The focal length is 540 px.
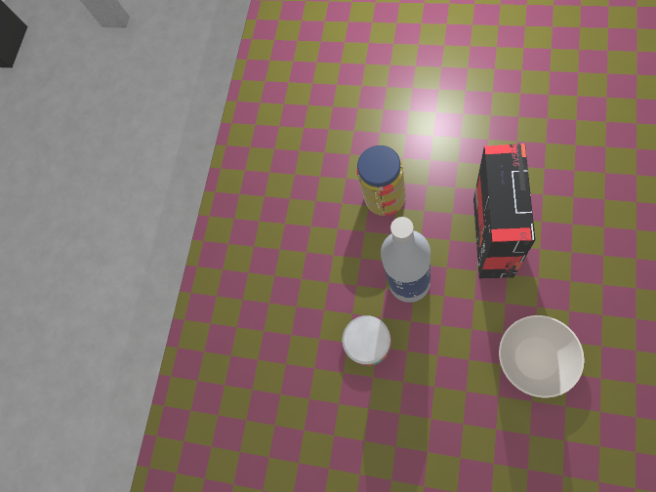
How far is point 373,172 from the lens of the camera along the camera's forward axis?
92.4 centimetres

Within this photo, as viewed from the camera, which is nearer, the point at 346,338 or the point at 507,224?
the point at 507,224

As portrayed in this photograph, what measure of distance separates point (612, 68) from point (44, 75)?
7.219 ft

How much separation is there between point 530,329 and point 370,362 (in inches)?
11.04

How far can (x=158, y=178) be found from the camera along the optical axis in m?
2.076

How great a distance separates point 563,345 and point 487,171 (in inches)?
13.13

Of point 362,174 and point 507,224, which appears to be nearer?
point 507,224

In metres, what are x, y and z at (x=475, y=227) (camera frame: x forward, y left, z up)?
(1.005, -0.275, 0.033)

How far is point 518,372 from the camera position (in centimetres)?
91.6

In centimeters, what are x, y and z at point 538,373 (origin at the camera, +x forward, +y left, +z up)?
(91.4, -35.6, -21.6)

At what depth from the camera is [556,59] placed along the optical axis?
3.580 ft

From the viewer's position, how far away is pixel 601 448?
866 millimetres

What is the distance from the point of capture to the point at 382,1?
1209mm

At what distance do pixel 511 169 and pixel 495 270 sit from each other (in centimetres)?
19.9

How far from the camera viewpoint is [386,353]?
0.944m

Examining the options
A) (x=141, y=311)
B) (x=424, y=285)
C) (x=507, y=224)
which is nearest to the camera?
(x=507, y=224)

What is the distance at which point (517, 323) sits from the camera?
0.911 meters
